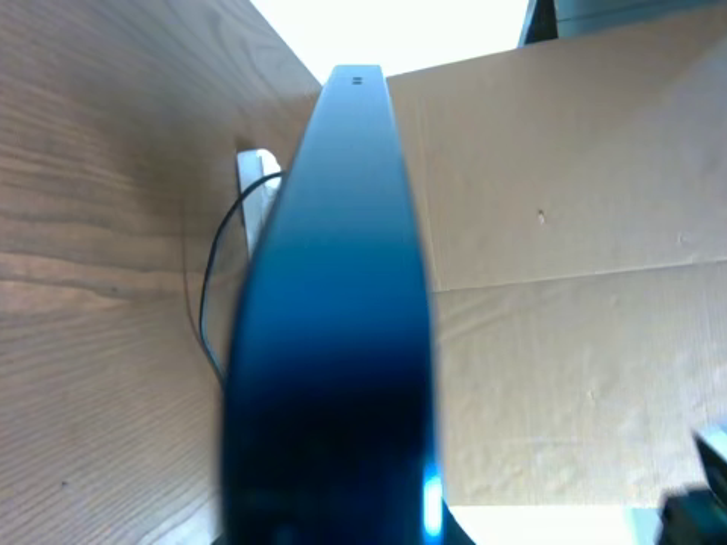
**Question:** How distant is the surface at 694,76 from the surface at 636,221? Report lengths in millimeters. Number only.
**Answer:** 245

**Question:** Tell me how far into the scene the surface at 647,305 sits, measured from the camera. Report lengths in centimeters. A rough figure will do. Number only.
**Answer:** 83

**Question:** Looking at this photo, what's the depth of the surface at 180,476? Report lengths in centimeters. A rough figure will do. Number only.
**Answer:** 36

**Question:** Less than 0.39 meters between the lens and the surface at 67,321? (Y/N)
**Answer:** Y

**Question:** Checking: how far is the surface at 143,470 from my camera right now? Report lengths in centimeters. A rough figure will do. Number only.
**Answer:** 32

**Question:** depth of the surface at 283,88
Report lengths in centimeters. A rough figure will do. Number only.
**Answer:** 72

